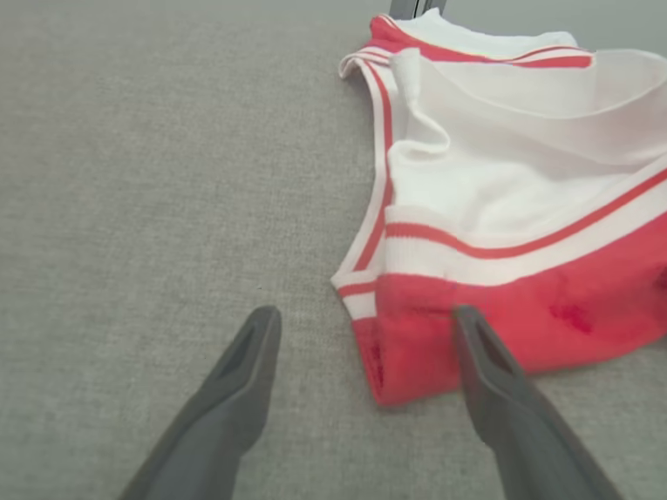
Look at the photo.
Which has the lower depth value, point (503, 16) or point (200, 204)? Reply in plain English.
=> Depth-wise, of point (503, 16) and point (200, 204), the nearer is point (200, 204).
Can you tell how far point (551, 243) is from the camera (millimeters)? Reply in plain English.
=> Point (551, 243) has a depth from the camera of 137 millimetres.
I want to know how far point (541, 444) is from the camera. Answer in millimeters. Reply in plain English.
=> Looking through the camera, point (541, 444) is about 63 millimetres away.
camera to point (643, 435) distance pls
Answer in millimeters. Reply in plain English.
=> The camera is separated from point (643, 435) by 114 millimetres.
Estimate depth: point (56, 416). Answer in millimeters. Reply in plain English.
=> In this image, the depth of point (56, 416) is roughly 106 millimetres.
